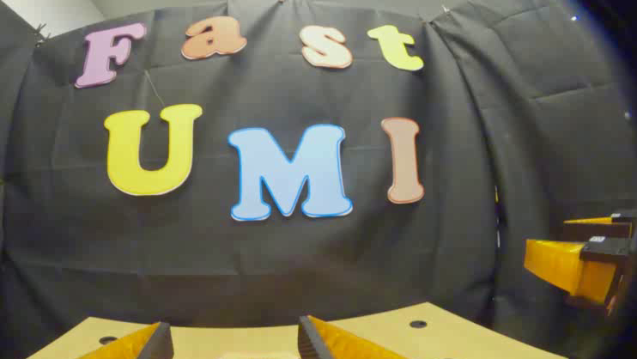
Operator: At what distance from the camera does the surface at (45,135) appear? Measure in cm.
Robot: About 52.6 centimeters from the camera.
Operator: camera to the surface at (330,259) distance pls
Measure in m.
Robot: Depth: 0.687 meters.
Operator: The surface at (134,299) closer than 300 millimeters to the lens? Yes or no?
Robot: No.
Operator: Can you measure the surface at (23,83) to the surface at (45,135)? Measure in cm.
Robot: Roughly 33.4 centimeters in a straight line.
